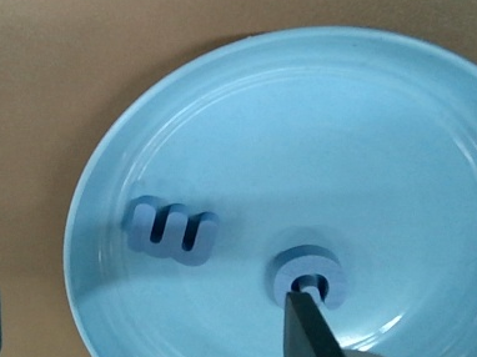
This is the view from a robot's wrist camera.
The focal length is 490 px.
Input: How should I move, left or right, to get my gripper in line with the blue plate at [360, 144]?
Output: Right.
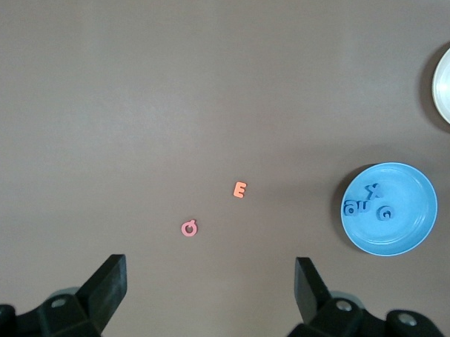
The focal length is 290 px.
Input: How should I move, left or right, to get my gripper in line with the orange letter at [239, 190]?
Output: Right.
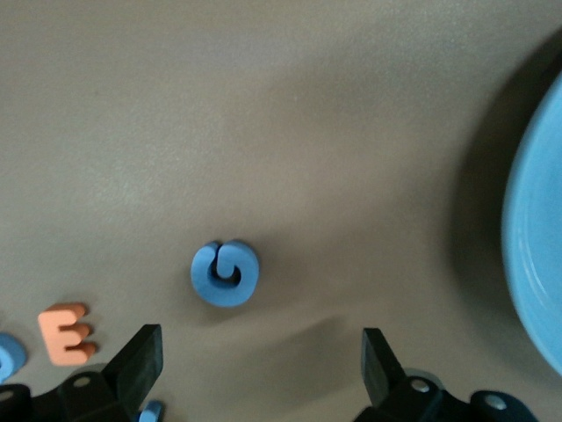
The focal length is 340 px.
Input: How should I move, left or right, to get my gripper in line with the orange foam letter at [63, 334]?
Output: Left.
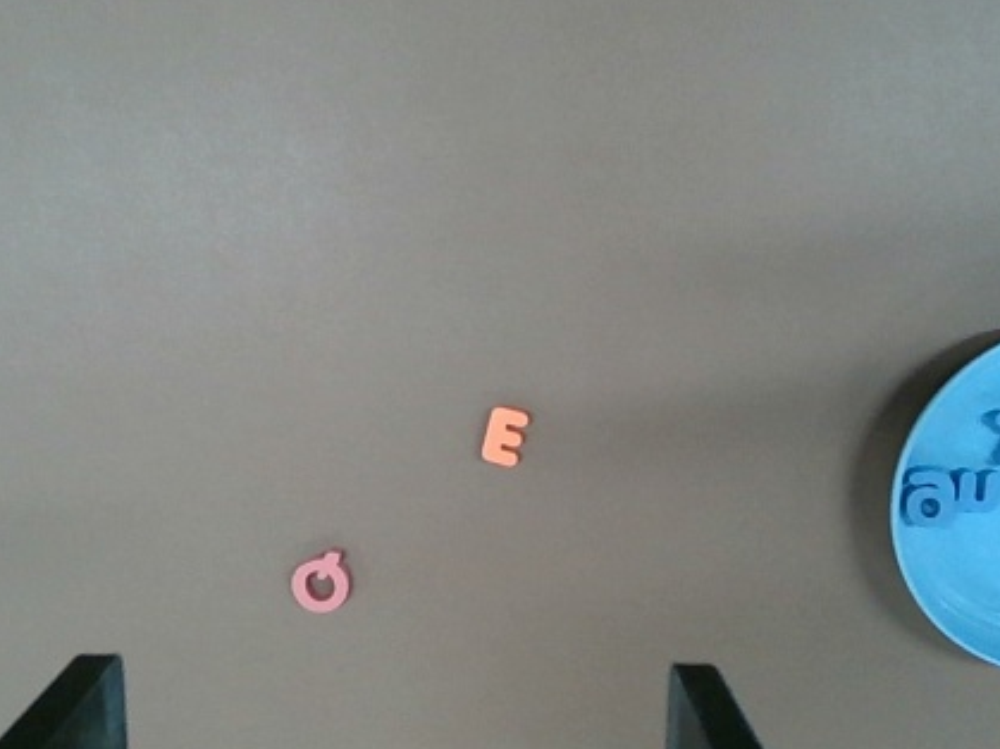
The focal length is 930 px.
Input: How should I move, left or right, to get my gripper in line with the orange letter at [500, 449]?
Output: Right.
